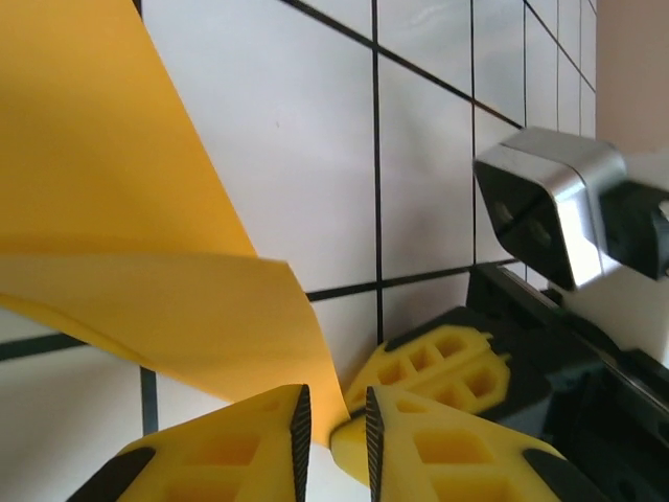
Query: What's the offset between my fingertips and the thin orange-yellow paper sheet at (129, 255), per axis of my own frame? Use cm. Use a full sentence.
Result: Along the gripper's own axes, the thin orange-yellow paper sheet at (129, 255) is offset from the fingertips by 4.9 centimeters to the left, 2.9 centimeters up and 1.7 centimeters forward.
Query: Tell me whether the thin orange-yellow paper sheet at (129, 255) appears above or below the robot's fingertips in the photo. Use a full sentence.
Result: The thin orange-yellow paper sheet at (129, 255) appears above the robot's fingertips in the photo.
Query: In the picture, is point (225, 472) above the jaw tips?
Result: No.
